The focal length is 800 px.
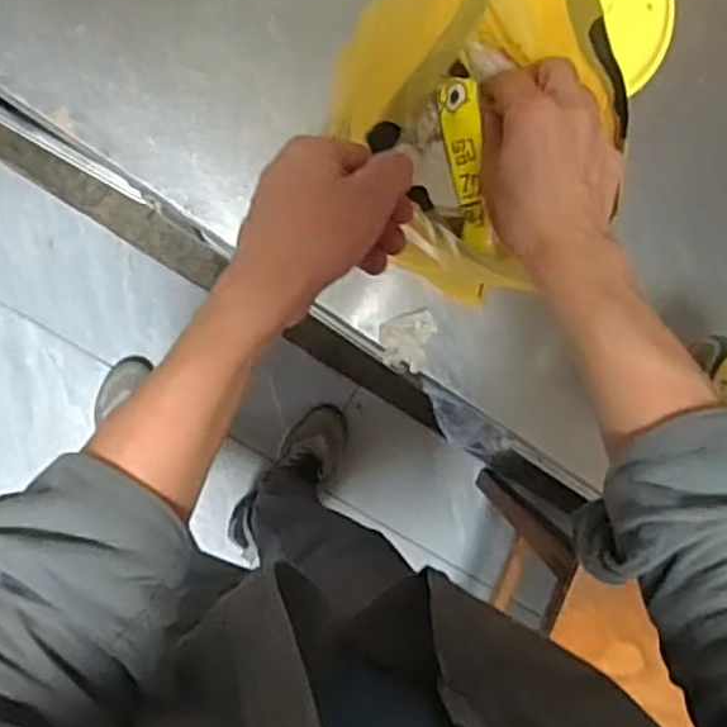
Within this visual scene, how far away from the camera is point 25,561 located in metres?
0.320

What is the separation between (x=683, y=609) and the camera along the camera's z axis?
0.371m

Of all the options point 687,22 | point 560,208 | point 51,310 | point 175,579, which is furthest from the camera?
point 51,310

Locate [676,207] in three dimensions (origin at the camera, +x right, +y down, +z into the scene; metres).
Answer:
(0.265, -0.135, 0.675)

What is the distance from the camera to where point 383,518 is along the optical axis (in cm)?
142.1

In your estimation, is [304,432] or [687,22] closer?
[687,22]

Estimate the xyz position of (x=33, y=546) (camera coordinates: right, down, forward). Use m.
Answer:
(-0.134, 0.073, 0.324)

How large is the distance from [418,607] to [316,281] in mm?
171

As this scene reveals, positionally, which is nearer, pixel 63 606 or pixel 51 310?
pixel 63 606

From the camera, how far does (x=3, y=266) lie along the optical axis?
1.290 meters

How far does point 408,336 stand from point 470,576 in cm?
91.8

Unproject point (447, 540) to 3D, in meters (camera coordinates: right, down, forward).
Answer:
(0.145, 0.305, 1.435)

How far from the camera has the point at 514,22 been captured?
0.513 metres

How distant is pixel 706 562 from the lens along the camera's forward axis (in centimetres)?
36.2

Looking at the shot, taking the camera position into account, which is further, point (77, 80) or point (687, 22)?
point (687, 22)

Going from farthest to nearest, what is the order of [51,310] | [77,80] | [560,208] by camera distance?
[51,310] > [77,80] > [560,208]

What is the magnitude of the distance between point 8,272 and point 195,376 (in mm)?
1085

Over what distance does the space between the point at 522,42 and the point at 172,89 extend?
267 millimetres

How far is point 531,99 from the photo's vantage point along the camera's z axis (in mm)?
441

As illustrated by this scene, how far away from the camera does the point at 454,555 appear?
1.435 metres

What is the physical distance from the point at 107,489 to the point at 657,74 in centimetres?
56.0

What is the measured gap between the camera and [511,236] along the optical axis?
1.481 ft

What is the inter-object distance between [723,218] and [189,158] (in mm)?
452
